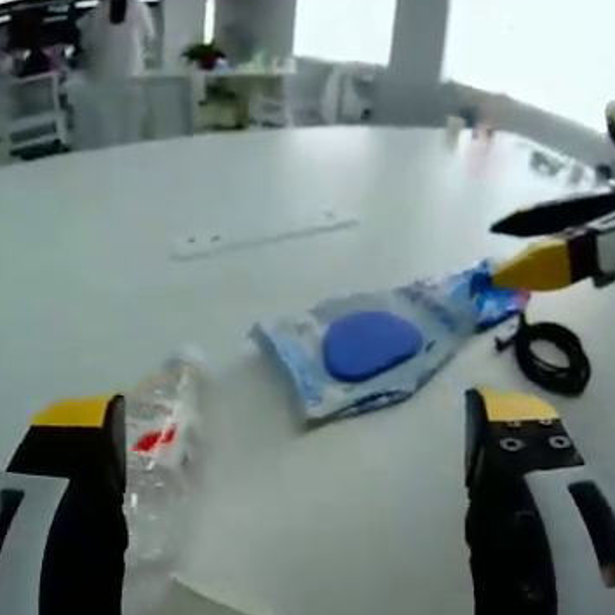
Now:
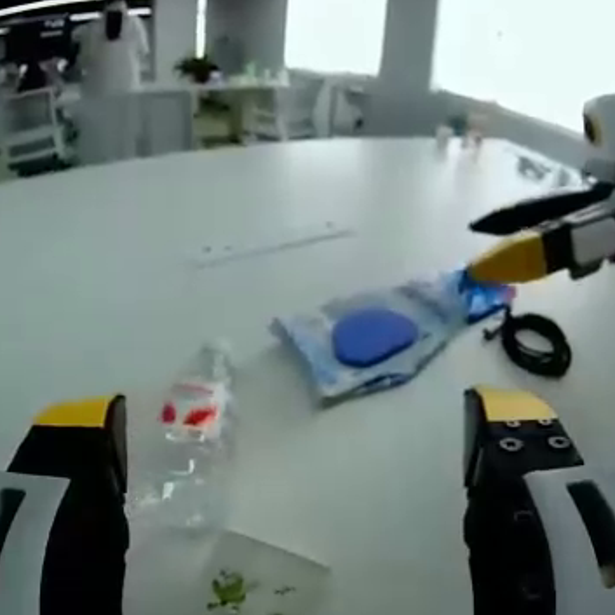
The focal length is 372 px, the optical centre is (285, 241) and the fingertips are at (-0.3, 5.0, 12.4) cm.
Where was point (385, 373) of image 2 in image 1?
[382, 390]
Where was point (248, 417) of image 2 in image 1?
[218, 439]
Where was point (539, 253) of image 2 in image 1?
[564, 261]
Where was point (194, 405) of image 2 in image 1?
[149, 426]
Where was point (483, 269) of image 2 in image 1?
[504, 278]
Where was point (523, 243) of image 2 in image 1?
[547, 250]
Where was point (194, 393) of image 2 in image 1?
[153, 411]
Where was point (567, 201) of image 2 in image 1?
[590, 205]
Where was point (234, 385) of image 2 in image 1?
[202, 403]
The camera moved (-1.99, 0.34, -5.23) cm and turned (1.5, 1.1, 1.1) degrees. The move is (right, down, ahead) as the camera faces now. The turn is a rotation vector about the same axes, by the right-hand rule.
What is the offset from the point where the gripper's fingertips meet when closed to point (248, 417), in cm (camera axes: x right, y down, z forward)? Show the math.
Same point in image 1: (218, 439)
Lens distortion: too large to triangulate
Depth by eye: about 30.8 cm
Right of the camera: about -3.4 cm
Down from the camera: about 15.9 cm
Offset = (right, down, depth) - fingertips = (-3.4, 15.9, 30.8) - (-0.3, 5.0, 12.4) = (-3.1, 10.9, 18.4) cm
Between the fingers? no
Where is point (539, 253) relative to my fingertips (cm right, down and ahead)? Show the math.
Same point in image 1: (564, 261)
Lens distortion: too large to triangulate
Depth by eye: about 17.4 cm
Right of the camera: about 14.3 cm
Down from the camera: about 0.7 cm
Offset = (right, down, depth) - fingertips = (14.3, 0.7, 17.4) - (-0.3, 5.0, 12.4) = (14.6, -4.3, 5.0) cm
Between the fingers? no
